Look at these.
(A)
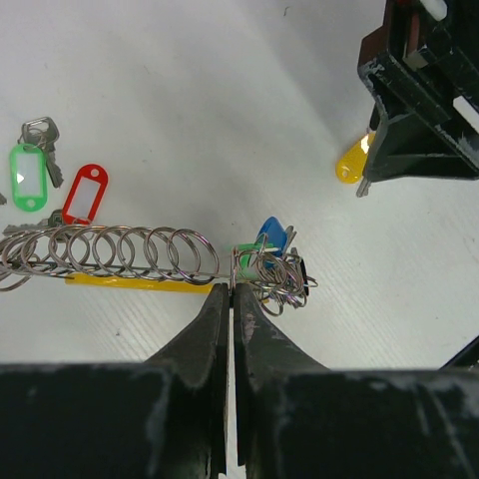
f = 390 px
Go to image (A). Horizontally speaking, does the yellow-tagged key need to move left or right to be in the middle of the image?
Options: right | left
left
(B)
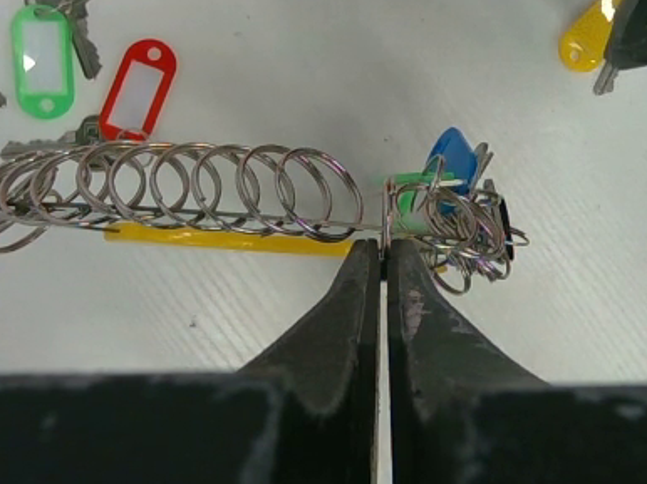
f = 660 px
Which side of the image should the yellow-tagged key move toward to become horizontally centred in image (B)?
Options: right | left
left
